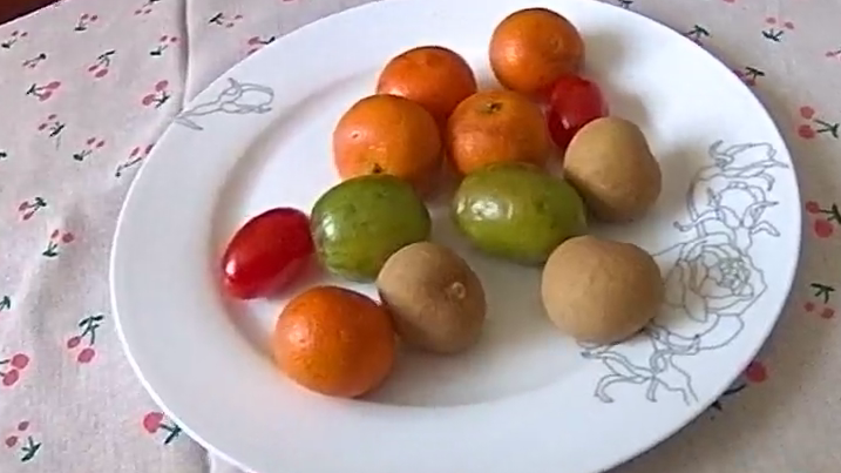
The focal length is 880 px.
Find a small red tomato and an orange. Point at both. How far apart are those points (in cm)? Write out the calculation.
Small red tomato: at (268, 250), depth: about 23.7 cm
Orange: at (333, 339), depth: about 20.6 cm
Gap in the image plane: about 3.3 cm
Depth gap = 23.7 - 20.6 = 3.1 cm
Straight-line distance = sqrt(gap in the image plane^2 + depth gap^2) = sqrt(3.3^2 + 3.1^2) = 4.5 cm
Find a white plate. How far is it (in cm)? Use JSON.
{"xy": [528, 414], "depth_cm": 20.8}
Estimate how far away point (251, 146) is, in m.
0.281
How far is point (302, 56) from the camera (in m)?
0.299
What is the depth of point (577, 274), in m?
0.209
